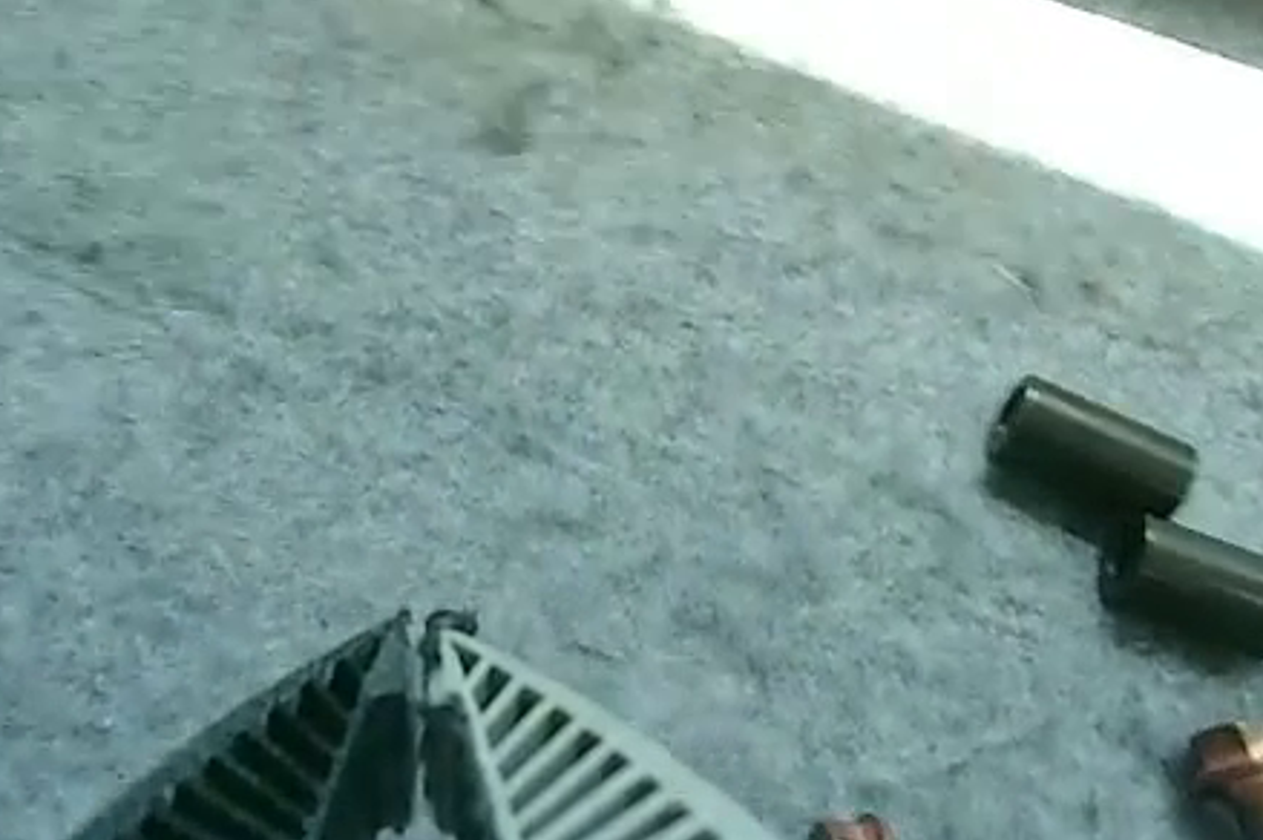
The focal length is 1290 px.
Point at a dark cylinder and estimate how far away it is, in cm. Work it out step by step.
Position in the image: (1166, 571)
Endpoints: (1197, 634), (1227, 543)
Apparent size = √((1227 - 1197)² + (634 - 543)²) = 96 px
Actual size ≈ 1.7 cm
Distance = focal length · actual size / apparent size = 1290 · 1.7 / 96 = 22.8 cm
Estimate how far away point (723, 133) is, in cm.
30.0
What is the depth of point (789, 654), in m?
0.234
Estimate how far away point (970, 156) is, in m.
0.306
